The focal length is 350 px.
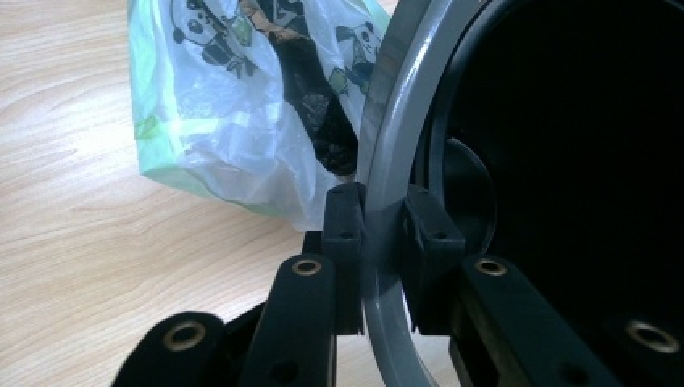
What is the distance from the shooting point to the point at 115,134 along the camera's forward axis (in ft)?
1.211

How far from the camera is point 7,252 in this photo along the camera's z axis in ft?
1.120

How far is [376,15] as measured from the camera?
0.921 ft

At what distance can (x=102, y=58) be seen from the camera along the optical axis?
0.372 metres

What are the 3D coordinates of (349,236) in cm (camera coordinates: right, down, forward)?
(0.1, 1.0, 8.1)

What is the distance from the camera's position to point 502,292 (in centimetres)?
6.5

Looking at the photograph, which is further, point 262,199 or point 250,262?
point 250,262

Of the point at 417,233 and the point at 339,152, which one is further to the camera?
the point at 339,152

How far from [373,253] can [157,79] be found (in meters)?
0.197

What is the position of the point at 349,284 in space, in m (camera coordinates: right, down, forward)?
(0.001, 0.021, 0.081)

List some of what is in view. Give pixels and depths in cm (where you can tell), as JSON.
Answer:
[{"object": "green tint", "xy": [242, 104], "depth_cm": 22.0}, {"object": "grey ring", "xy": [387, 162]}]

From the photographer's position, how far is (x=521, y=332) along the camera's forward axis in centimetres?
5.6

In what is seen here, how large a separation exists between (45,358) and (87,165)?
0.195 meters

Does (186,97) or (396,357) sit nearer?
(396,357)

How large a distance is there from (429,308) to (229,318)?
1.145ft

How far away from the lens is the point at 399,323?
0.100 m

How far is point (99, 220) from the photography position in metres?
0.360

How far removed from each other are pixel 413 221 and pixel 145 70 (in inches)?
8.40
